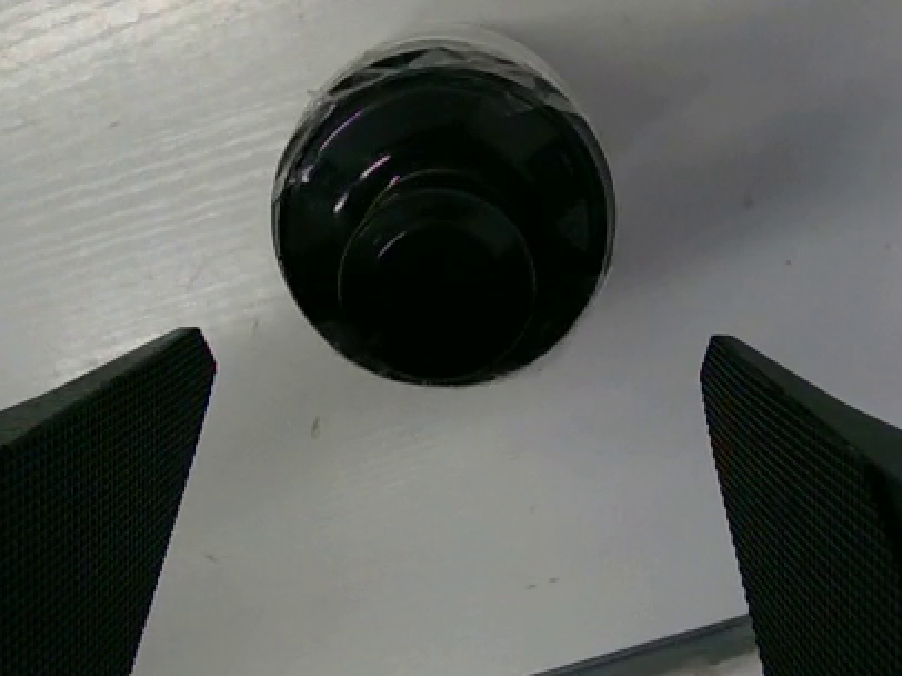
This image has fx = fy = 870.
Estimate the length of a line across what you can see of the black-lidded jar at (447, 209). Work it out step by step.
True span ~ 5.5 cm
Edge pixels: (305, 310), (581, 116)
Apparent span = sqrt((581 - 305)**2 + (310 - 116)**2) = 337 px
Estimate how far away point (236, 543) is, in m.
0.275
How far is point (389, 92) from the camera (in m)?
0.134
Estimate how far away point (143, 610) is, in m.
0.126
